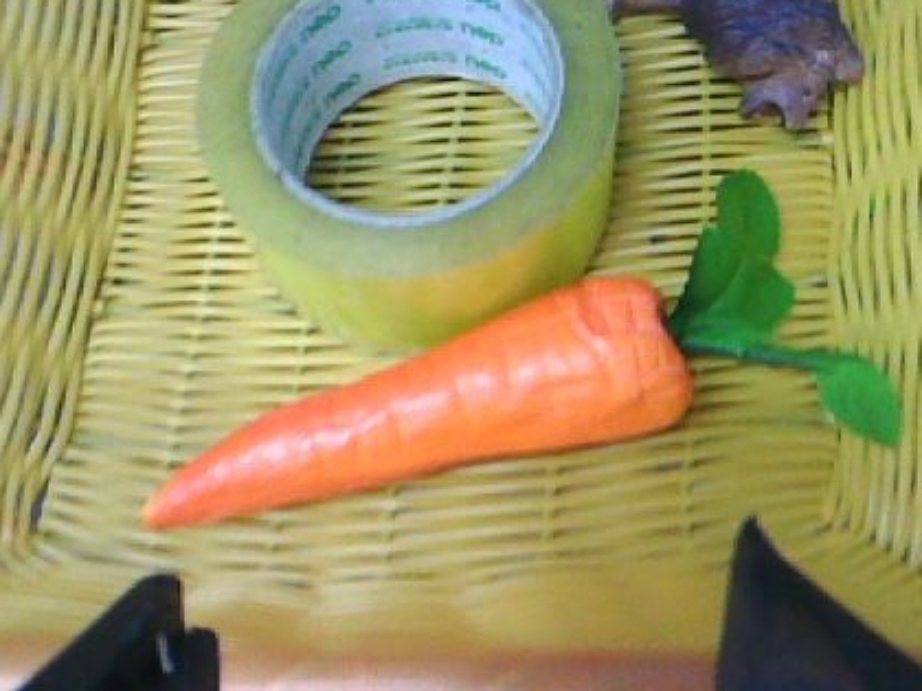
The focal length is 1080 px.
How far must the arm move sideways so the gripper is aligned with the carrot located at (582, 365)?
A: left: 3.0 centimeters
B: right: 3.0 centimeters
B
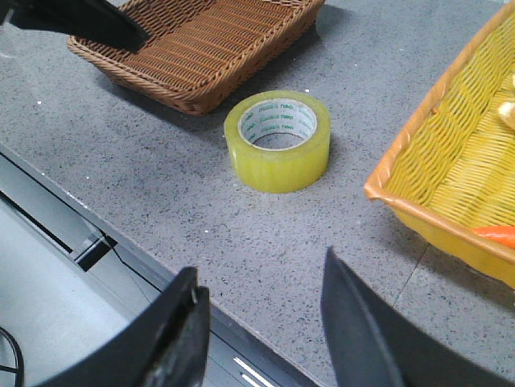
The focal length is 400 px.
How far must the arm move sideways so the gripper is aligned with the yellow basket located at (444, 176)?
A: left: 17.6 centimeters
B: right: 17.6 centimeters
B
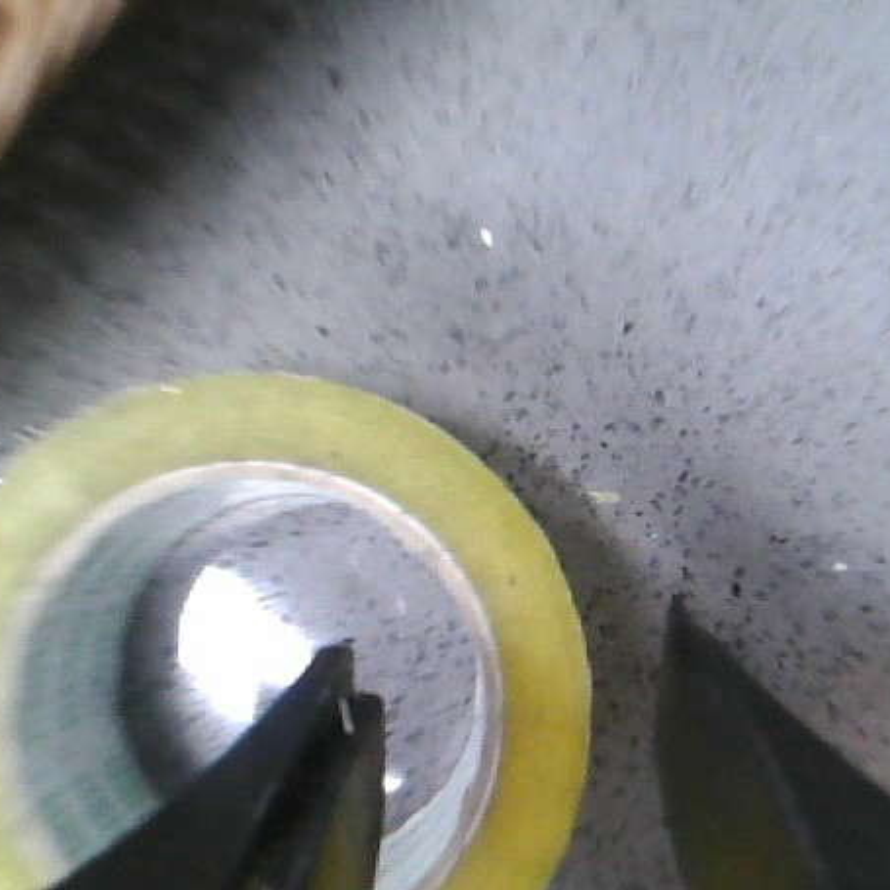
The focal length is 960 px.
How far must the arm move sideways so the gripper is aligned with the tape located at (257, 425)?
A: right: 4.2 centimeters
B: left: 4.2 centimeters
B
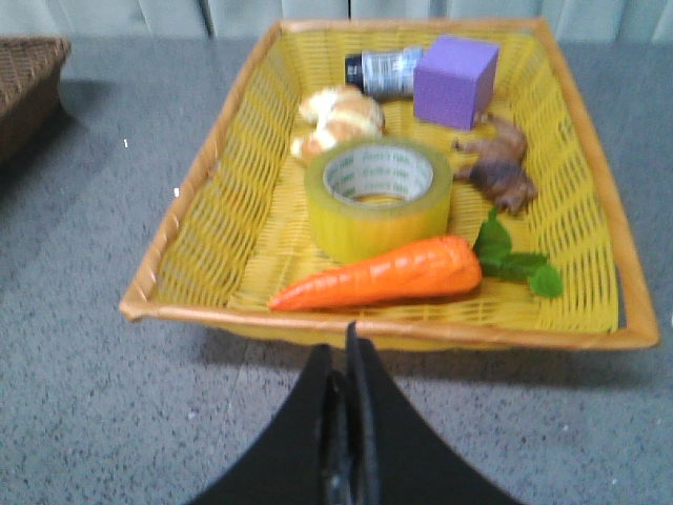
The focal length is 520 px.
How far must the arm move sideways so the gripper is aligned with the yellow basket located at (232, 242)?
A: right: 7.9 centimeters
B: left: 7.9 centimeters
B
